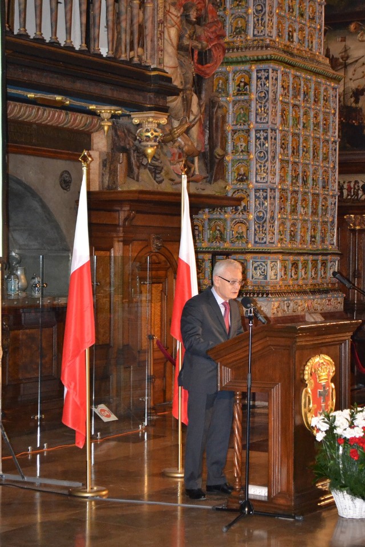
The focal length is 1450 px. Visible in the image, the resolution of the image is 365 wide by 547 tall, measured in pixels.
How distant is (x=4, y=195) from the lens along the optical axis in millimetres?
11169

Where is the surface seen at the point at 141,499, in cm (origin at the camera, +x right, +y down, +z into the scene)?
(-31, 170, 1087)

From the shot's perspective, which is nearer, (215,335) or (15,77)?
(215,335)

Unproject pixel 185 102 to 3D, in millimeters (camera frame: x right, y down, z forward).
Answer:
(38, -2096, 17793)

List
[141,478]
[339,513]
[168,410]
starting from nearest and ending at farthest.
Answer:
[339,513] → [141,478] → [168,410]

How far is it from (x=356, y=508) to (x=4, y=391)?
187 inches

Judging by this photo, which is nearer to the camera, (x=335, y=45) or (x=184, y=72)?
(x=184, y=72)

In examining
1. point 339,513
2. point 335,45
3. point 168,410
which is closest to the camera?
point 339,513

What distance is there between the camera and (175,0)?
1691 cm

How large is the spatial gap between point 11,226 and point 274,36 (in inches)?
179

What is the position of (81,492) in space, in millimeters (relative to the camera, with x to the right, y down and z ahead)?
(-765, 1667, 11019)

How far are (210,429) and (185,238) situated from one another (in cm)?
193

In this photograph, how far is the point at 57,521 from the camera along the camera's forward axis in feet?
32.6

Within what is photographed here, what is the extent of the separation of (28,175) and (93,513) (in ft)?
20.2

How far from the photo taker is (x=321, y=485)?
1045 centimetres

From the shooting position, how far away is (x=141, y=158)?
16.9 m

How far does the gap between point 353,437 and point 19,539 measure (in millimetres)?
2316

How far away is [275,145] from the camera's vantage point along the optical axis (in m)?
18.6

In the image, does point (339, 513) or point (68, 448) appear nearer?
point (339, 513)

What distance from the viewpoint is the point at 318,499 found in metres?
10.3

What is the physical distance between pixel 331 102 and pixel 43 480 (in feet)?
33.2

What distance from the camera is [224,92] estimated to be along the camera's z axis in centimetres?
1873

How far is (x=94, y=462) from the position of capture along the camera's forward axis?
1302 centimetres
